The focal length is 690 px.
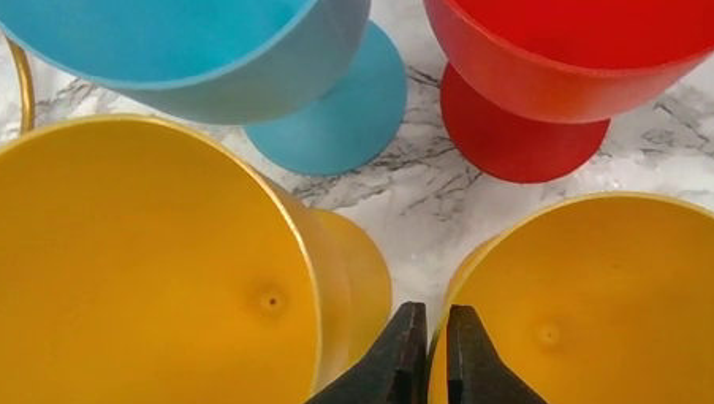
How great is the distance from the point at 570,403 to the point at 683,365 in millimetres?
34

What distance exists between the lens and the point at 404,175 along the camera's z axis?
0.30 meters

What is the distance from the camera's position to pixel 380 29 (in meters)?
0.31

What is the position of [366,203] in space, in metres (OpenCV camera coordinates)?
(0.005, 0.001, 0.300)

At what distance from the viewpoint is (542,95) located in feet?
0.50

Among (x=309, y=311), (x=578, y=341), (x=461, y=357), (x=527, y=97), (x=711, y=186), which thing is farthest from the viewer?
(x=711, y=186)

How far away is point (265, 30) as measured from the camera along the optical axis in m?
0.24

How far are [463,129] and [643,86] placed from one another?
0.16m

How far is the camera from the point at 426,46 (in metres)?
0.30

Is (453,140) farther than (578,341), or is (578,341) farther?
(453,140)

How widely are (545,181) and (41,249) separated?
19.4 centimetres

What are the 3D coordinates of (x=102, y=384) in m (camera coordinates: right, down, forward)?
(-0.064, 0.047, 0.186)

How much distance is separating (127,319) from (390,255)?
124mm

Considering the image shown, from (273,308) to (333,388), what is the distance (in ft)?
0.50

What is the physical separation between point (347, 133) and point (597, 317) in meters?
0.15

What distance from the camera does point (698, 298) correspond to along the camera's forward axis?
153 millimetres

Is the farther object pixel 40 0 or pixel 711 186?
pixel 711 186

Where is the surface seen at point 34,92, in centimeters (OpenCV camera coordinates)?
(-13.9, -4.7, 32.7)

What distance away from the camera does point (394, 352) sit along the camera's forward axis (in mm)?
113

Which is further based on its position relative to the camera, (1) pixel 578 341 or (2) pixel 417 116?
(2) pixel 417 116

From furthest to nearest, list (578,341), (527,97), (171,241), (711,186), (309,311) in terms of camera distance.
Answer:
(711,186), (309,311), (171,241), (578,341), (527,97)

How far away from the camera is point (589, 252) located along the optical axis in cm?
16.4

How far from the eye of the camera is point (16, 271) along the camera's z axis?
0.16 meters
